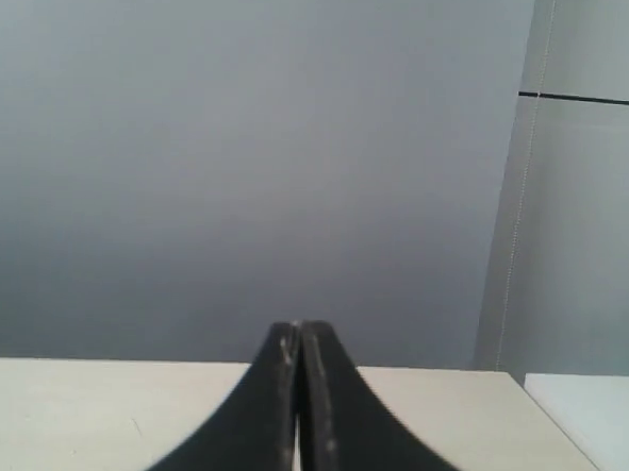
[request] In this photo, does the spot at pixel (x=351, y=64) lie less than 0.4 m from the point the shot was taken from? (Y/N)
[reply] N
[request] In this photo, does the spot at pixel (x=492, y=407) lie less than 0.3 m from the point the shot was taken from? (Y/N)
[reply] N
[request] In this photo, does the spot at pixel (x=224, y=155) lie less than 0.4 m from the point the shot was taken from? (Y/N)
[reply] N
[request] In this photo, does the spot at pixel (x=160, y=135) lie less than 0.39 m from the point the shot was taken from? (Y/N)
[reply] N
[request] In this photo, does the spot at pixel (x=195, y=297) lie less than 0.4 m from the point the shot was taken from? (Y/N)
[reply] N
[request] In this photo, does the spot at pixel (x=94, y=209) lie less than 0.5 m from the point the shot was taken from? (Y/N)
[reply] N
[request] what is distance of the spot at pixel (x=402, y=318) to the camera
Use m.
[reply] 0.998
